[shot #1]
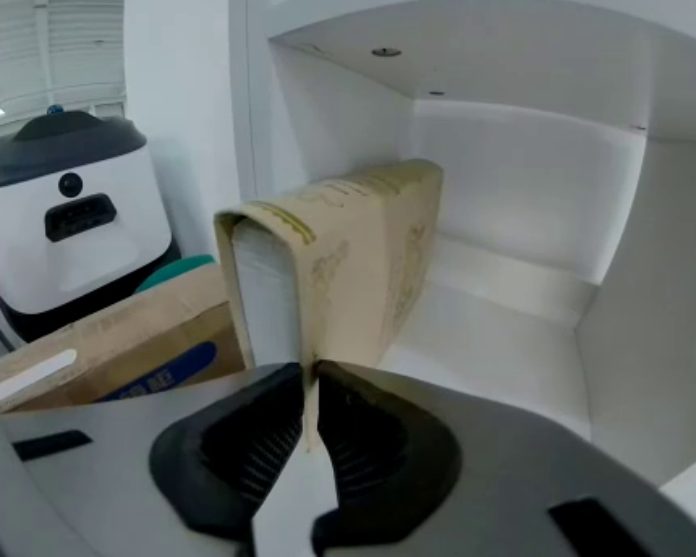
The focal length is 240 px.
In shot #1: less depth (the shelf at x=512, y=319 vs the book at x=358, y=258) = book
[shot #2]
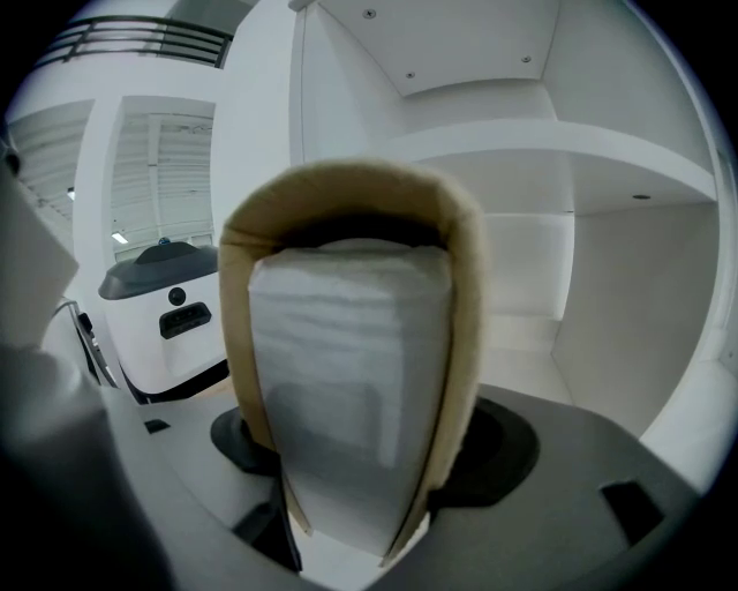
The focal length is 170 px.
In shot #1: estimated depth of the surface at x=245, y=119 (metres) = 0.098
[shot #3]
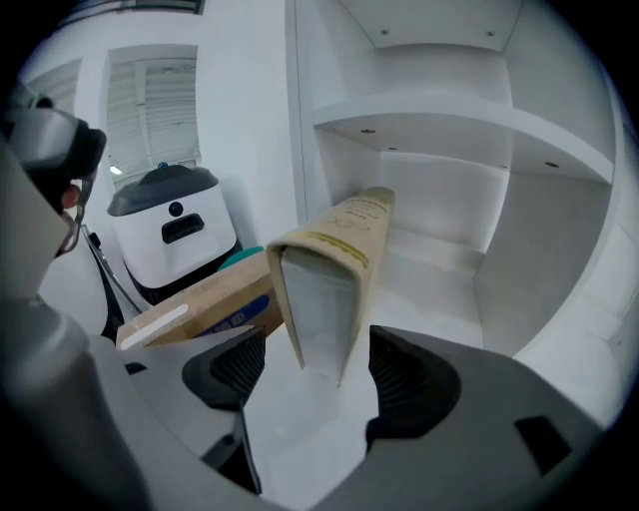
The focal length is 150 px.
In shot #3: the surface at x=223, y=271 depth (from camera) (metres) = 0.476
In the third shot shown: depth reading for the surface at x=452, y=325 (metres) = 0.169
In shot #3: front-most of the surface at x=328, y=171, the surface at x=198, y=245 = surface at x=328, y=171
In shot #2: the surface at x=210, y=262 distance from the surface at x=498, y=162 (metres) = 0.793
